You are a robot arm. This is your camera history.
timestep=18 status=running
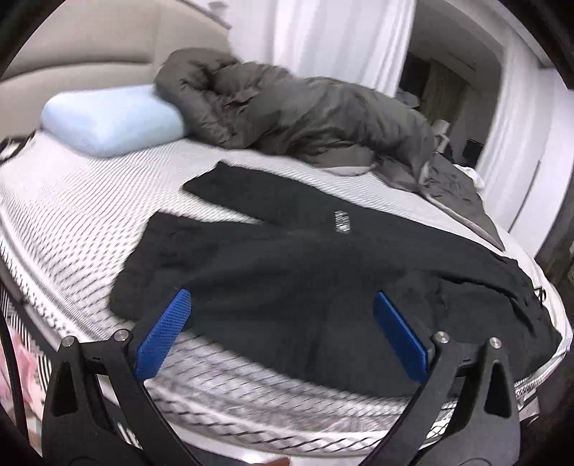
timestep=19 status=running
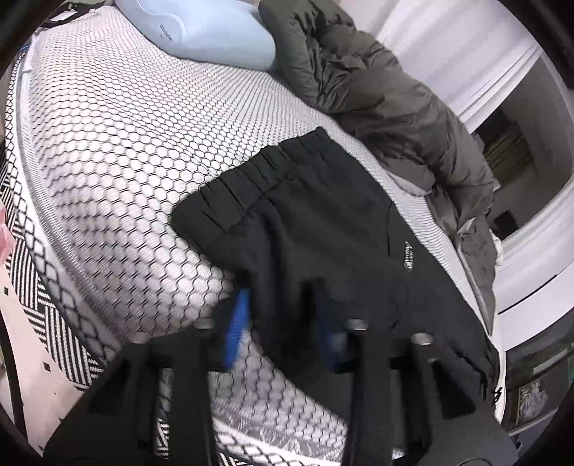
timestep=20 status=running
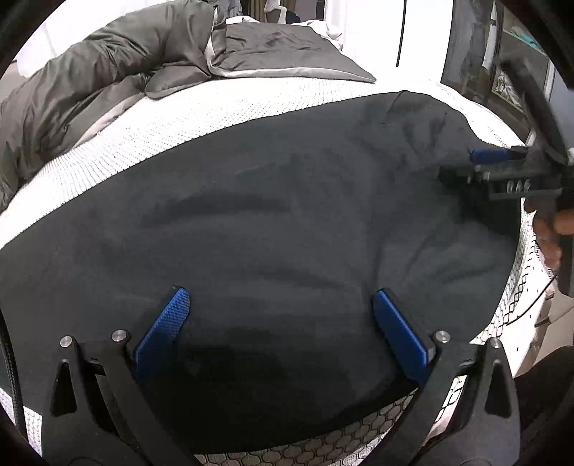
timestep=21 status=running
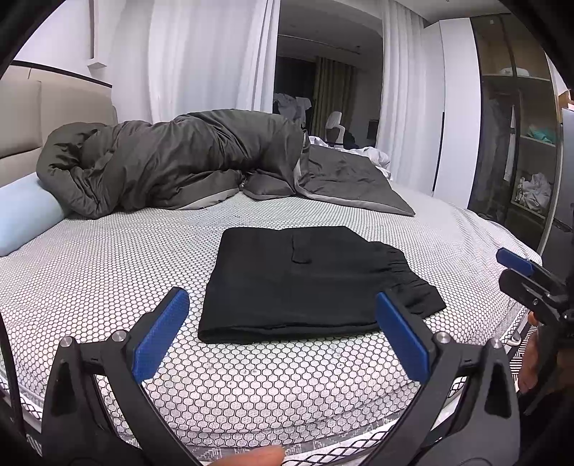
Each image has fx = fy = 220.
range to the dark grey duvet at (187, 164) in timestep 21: 72 cm
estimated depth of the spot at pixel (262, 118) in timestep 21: 97 cm
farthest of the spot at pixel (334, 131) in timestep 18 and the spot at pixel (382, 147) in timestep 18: the spot at pixel (382, 147) in timestep 18
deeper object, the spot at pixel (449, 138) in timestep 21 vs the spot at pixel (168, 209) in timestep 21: the spot at pixel (449, 138) in timestep 21
